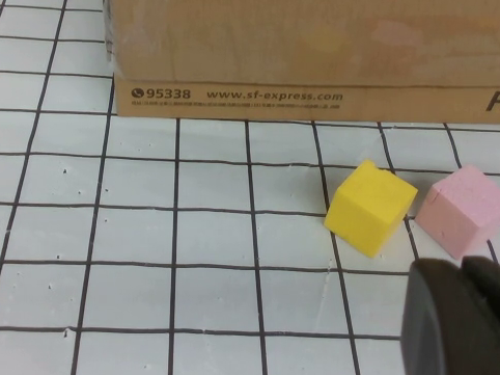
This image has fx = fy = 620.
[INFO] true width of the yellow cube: 3.9 centimeters
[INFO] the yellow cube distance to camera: 36.7 centimeters
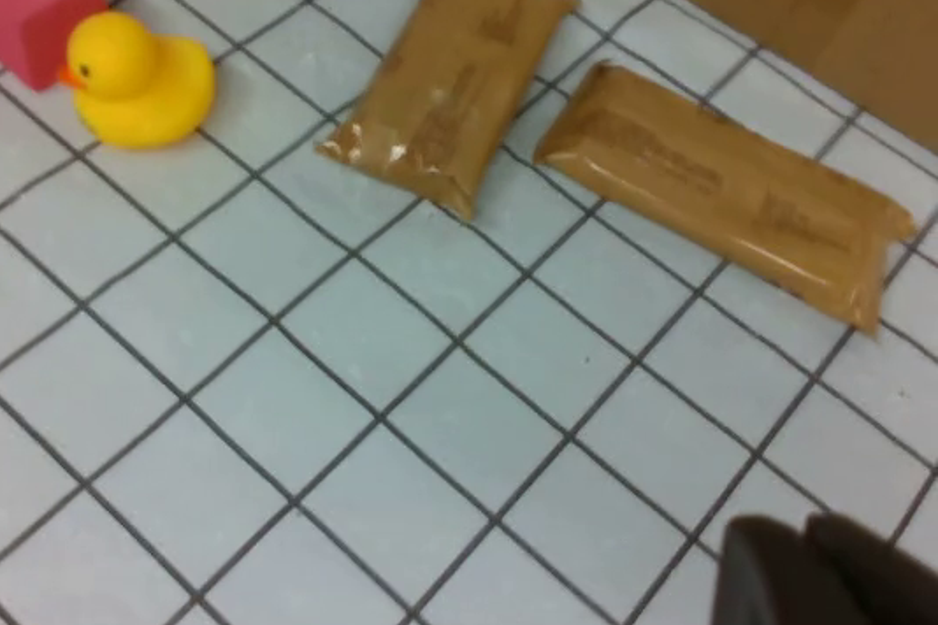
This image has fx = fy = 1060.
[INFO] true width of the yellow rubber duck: 5.1 centimeters
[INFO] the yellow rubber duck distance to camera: 37.0 centimeters
